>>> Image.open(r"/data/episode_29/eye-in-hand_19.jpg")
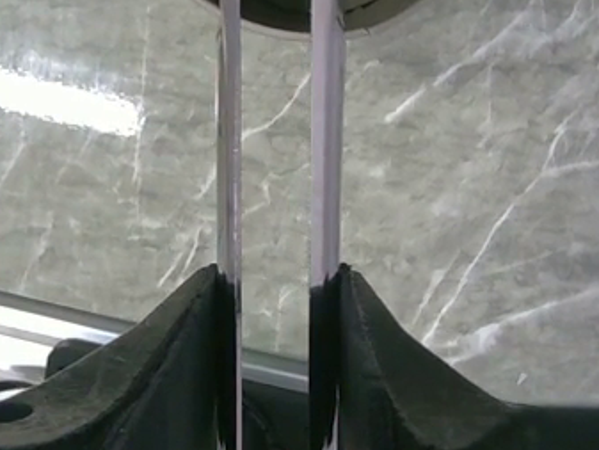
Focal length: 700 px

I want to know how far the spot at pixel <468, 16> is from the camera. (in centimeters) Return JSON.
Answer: {"estimate_cm": 32.7}
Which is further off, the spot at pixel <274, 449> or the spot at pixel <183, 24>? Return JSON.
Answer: {"estimate": "spot at pixel <274, 449>"}
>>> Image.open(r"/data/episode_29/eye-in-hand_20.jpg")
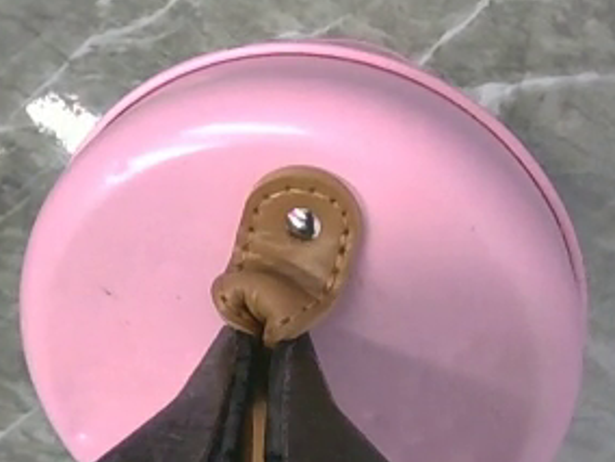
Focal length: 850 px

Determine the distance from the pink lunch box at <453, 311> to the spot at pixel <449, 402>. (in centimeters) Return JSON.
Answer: {"estimate_cm": 1.9}
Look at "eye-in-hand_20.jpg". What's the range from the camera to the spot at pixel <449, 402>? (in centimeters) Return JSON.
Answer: {"estimate_cm": 15.3}
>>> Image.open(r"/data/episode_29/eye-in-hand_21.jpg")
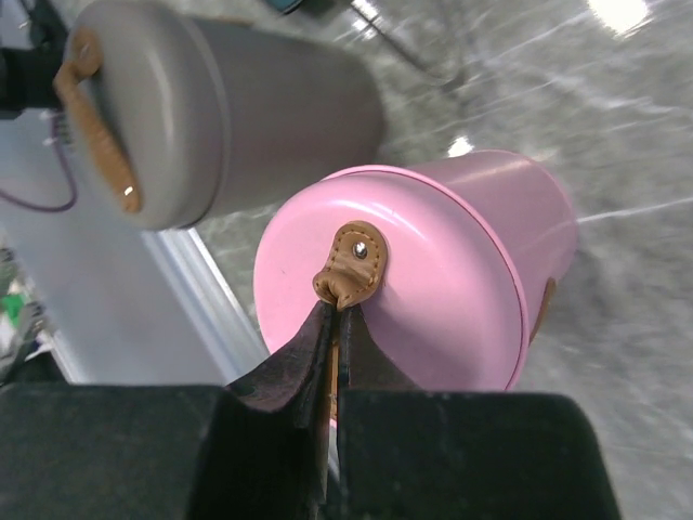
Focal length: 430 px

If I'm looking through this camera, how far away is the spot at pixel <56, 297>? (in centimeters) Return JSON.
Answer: {"estimate_cm": 73.6}
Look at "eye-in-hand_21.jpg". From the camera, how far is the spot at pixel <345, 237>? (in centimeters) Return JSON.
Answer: {"estimate_cm": 13.7}
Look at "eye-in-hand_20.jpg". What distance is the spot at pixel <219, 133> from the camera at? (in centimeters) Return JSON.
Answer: {"estimate_cm": 13.9}
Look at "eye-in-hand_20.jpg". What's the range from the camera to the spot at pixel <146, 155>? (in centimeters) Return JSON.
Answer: {"estimate_cm": 14.2}
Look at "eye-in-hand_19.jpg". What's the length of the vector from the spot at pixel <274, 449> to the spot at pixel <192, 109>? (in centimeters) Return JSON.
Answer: {"estimate_cm": 19.0}
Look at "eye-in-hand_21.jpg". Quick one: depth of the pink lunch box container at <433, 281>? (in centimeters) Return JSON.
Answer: {"estimate_cm": 12.7}
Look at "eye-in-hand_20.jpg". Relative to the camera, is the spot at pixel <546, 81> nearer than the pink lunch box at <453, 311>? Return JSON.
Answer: {"estimate": false}
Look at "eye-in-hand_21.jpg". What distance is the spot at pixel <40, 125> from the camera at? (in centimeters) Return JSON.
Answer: {"estimate_cm": 59.3}
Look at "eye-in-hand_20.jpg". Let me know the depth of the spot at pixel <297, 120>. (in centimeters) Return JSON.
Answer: {"estimate_cm": 13.7}
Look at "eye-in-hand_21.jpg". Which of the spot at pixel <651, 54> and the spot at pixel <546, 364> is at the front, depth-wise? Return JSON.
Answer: {"estimate": "spot at pixel <651, 54>"}
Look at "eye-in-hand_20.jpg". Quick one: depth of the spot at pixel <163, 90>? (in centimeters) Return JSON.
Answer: {"estimate_cm": 15.0}
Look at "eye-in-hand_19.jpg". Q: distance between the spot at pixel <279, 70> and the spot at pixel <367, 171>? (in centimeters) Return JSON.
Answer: {"estimate_cm": 6.7}
